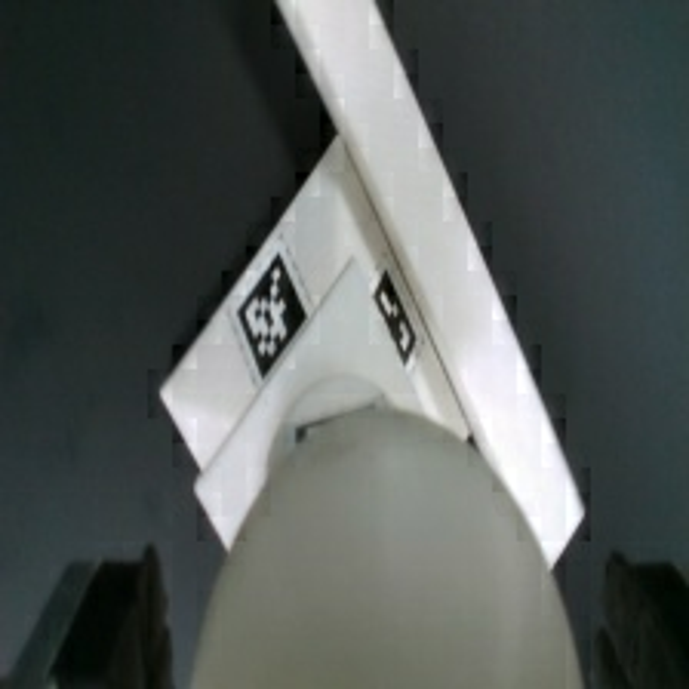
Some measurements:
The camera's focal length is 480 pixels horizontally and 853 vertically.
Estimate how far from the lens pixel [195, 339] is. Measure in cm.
18.9 cm

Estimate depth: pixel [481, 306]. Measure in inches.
6.7 in

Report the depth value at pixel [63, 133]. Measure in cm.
17.6 cm

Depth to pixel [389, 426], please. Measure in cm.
7.6 cm

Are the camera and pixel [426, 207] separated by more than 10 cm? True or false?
true

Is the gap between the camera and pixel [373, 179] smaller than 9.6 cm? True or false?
false

